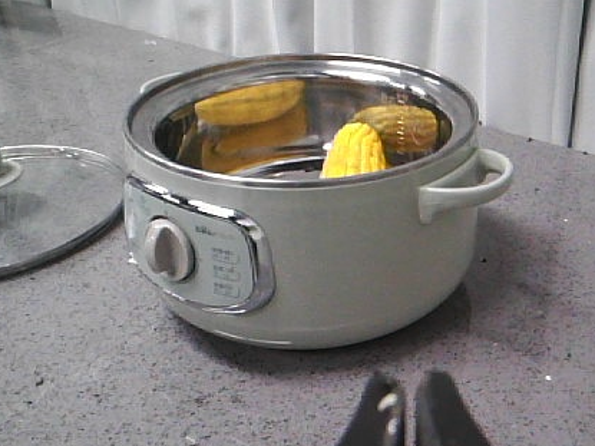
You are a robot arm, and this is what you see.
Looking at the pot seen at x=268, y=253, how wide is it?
22.7cm.
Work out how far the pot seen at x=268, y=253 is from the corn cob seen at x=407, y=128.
19.1cm.
